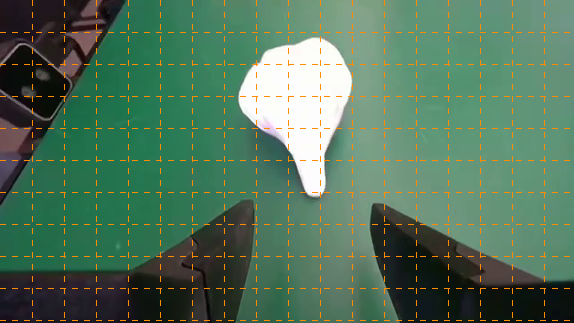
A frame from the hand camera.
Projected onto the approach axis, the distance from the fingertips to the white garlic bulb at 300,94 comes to 5cm.
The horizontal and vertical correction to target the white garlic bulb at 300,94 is 0cm to the left and 4cm up.
